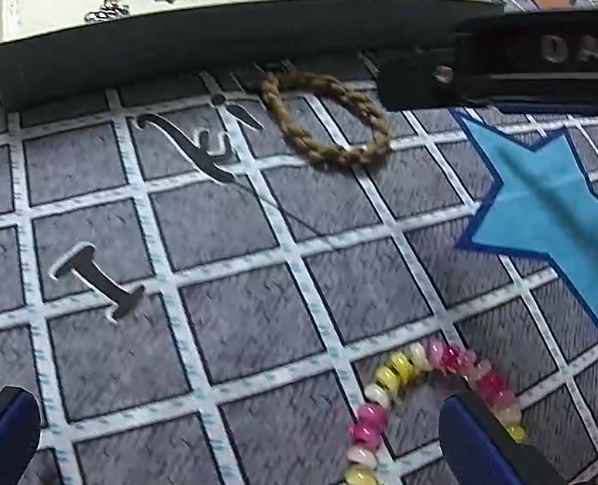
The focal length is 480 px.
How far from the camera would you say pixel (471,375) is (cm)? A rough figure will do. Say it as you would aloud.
fifteen centimetres
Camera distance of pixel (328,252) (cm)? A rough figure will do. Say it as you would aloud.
sixteen centimetres
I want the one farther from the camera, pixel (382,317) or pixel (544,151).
pixel (544,151)
